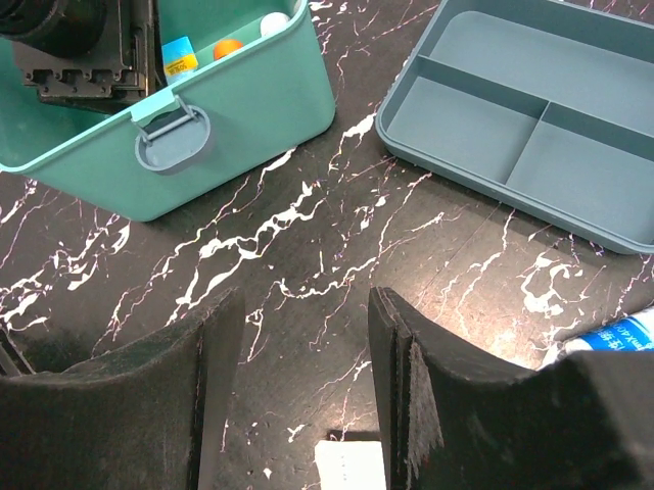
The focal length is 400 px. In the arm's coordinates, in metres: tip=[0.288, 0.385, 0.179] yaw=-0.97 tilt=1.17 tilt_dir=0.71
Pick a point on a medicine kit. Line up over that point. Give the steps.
Medicine kit: at (257, 113)
Spot straight below the gripper: (363, 328)
Gap right in the image ≈ -0.057 m
Gap up in the image ≈ 0.137 m
Image right, in the arm's axes = (cos(yaw), sin(yaw)) = (cos(-0.97), sin(-0.97)) = (0.565, -0.825)
Image up, in the arm's axes = (-sin(yaw), cos(yaw)) = (0.825, 0.565)
Move = gap right · image right + gap up · image up = -0.057 · (0.565, -0.825) + 0.137 · (0.825, 0.565) = (0.081, 0.124) m
Goal = tip + move = (0.288, 0.385) + (0.081, 0.124) = (0.369, 0.509) m
Length of the move = √(0.081² + 0.124²) = 0.148 m
Already lined up (within 0.02 m)? 0.148 ≥ 0.02, so no
